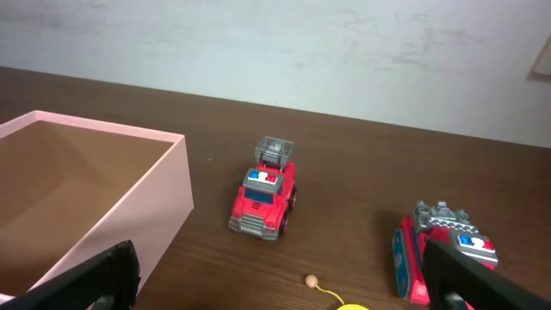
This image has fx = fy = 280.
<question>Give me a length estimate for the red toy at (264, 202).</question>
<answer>11.4 centimetres</answer>
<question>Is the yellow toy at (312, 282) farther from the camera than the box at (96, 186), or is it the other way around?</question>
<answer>The box</answer>
